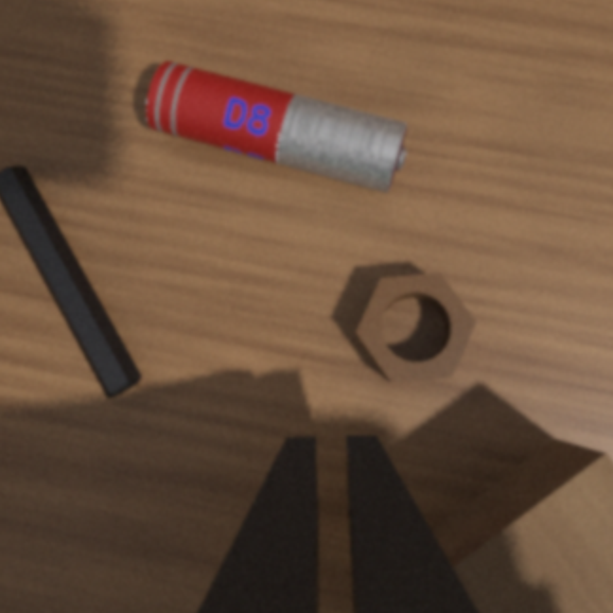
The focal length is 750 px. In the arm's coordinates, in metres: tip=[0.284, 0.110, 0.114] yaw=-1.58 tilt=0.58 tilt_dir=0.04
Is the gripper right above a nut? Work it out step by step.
Nut: pixel (447, 311)
Where the gripper would land: (335, 450)
Offset right in the image ≈ 0.022 m
Offset up in the image ≈ 0.025 m
Image right, in the arm's axes = (cos(yaw), sin(yaw)) = (cos(-1.58), sin(-1.58)) = (-0.009, -1.000)
Image up, in the arm's axes = (-sin(yaw), cos(yaw)) = (1.000, -0.009)
Move = offset right × image right + offset up × image up = 0.022 × (-0.009, -1.000) + 0.025 × (1.000, -0.009) = (0.025, -0.022) m
Goal = tip + move = (0.284, 0.110) + (0.025, -0.022) = (0.309, 0.088) m
Length of the move = √(0.025² + (-0.022)²) = 0.033 m
Lined up (within 0.02 m)? 0.033 ≥ 0.02, so no
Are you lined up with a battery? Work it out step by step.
Battery: pixel (277, 125)
Where the gripper would land: (335, 450)
Offset right in the image ≈ -0.009 m
Offset up in the image ≈ 0.061 m
Image right, in the arm's axes = (cos(yaw), sin(yaw)) = (cos(-1.58), sin(-1.58)) = (-0.009, -1.000)
Image up, in the arm's axes = (-sin(yaw), cos(yaw)) = (1.000, -0.009)
Move = offset right × image right + offset up × image up = -0.009 × (-0.009, -1.000) + 0.061 × (1.000, -0.009) = (0.061, 0.008) m
Goal = tip + move = (0.284, 0.110) + (0.061, 0.008) = (0.345, 0.118) m
Length of the move = √(0.061² + 0.008²) = 0.062 m
Lined up (within 0.02 m)? 0.062 ≥ 0.02, so no
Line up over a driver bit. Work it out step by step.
Driver bit: pixel (67, 280)
Where the gripper would land: (335, 450)
Offset right in the image ≈ -0.051 m
Offset up in the image ≈ 0.034 m
Image right, in the arm's axes = (cos(yaw), sin(yaw)) = (cos(-1.58), sin(-1.58)) = (-0.009, -1.000)
Image up, in the arm's axes = (-sin(yaw), cos(yaw)) = (1.000, -0.009)
Move = offset right × image right + offset up × image up = -0.051 × (-0.009, -1.000) + 0.034 × (1.000, -0.009) = (0.034, 0.051) m
Goal = tip + move = (0.284, 0.110) + (0.034, 0.051) = (0.318, 0.161) m
Length of the move = √(0.034² + 0.051²) = 0.061 m
Lined up already (within 0.02 m)? 0.061 ≥ 0.02, so no
